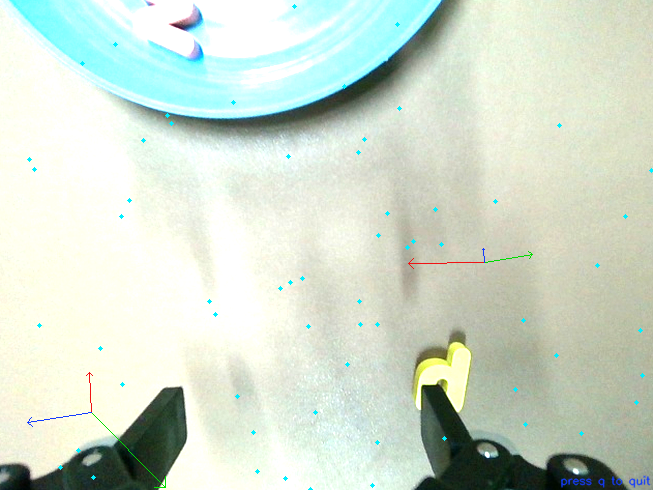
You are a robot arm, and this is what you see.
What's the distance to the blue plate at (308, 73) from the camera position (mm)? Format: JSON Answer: {"value_mm": 158}
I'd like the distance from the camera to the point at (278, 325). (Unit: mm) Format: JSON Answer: {"value_mm": 194}
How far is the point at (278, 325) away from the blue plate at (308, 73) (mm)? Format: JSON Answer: {"value_mm": 114}
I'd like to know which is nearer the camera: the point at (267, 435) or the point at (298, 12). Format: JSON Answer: {"value": "point at (298, 12)"}
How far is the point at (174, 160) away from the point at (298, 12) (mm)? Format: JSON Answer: {"value_mm": 82}
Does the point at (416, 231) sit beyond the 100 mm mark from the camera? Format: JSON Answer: {"value": true}
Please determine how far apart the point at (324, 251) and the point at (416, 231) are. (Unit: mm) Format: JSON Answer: {"value_mm": 43}
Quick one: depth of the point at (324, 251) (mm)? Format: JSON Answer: {"value_mm": 187}
